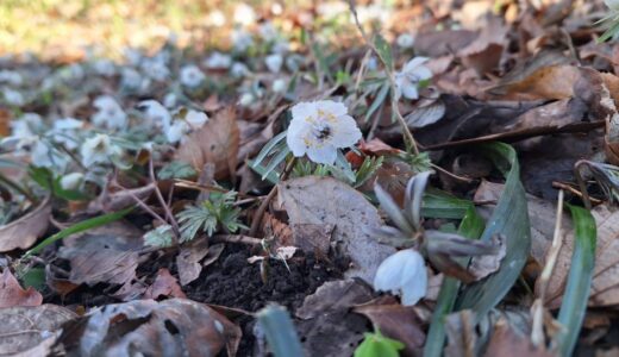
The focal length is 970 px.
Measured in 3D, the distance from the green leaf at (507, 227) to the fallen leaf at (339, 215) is 51 mm.
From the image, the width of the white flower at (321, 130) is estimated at 21 mm.
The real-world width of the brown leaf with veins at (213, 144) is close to 26 mm.
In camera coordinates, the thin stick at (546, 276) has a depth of 243 mm.
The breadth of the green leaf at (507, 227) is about 13 mm.
